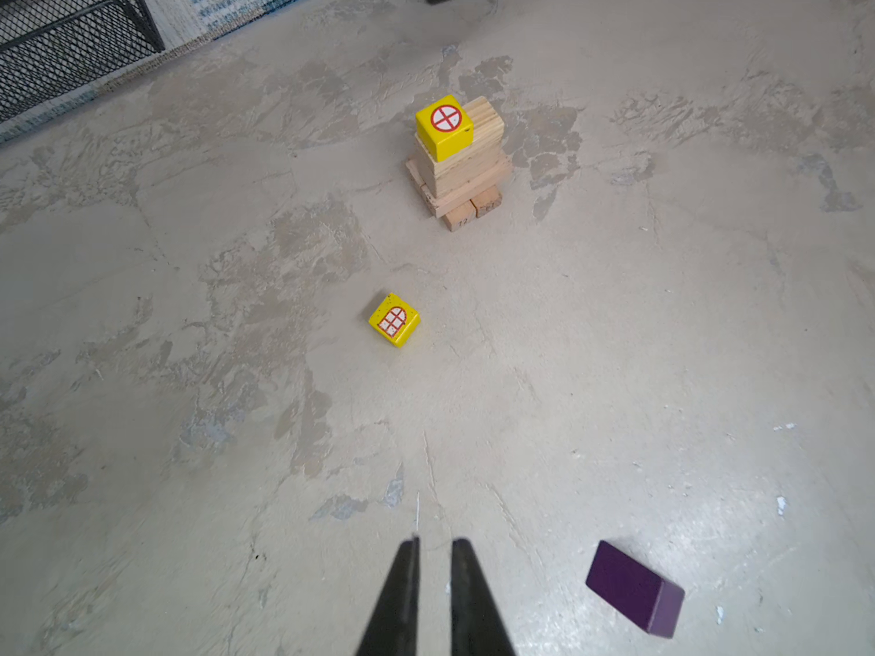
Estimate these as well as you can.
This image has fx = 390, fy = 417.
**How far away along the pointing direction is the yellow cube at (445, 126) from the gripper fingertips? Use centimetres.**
roughly 21.7 centimeters

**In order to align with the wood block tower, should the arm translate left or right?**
right

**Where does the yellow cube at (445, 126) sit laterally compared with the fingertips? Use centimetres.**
right: 0.9 centimeters

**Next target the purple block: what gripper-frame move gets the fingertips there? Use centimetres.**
right: 12.3 centimeters, down: 16.8 centimeters, forward: 7.7 centimeters

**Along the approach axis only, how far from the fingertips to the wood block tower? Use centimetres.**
roughly 24.2 centimeters

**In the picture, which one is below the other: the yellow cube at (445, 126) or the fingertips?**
the fingertips

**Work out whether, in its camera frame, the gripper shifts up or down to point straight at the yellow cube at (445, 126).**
up

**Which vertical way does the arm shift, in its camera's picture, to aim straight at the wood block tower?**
up

